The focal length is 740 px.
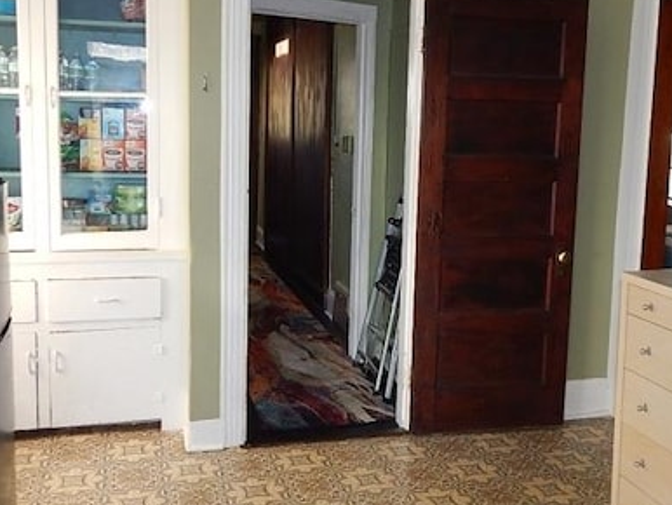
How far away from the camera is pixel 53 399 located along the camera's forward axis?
3.42m

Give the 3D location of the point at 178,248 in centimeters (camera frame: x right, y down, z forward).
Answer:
(-74, -2, 348)

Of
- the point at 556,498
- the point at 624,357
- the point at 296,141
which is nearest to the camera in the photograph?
the point at 624,357

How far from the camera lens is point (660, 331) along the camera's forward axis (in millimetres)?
2176

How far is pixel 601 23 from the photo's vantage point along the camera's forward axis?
358cm

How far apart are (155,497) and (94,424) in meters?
0.69

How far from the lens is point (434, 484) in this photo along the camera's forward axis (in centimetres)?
314

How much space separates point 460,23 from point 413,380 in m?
1.66

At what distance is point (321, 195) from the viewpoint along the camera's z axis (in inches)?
227

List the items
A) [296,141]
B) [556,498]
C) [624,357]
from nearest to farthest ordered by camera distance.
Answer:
[624,357] → [556,498] → [296,141]

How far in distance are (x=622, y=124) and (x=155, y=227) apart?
7.69 ft

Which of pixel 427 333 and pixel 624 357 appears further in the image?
pixel 427 333

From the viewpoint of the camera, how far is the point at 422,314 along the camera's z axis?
3498 mm

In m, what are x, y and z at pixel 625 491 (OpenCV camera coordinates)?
(0.90, 0.74, 2.36)

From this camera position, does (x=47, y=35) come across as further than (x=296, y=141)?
No

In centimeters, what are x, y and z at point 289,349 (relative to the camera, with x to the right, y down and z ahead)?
(-31, 63, 493)

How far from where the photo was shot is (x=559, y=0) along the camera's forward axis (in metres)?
3.36

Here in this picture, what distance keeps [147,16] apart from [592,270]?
2.51 metres

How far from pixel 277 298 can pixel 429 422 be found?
2.86 meters

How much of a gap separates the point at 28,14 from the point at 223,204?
118 cm

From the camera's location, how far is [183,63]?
3217 millimetres

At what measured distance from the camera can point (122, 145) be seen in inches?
136
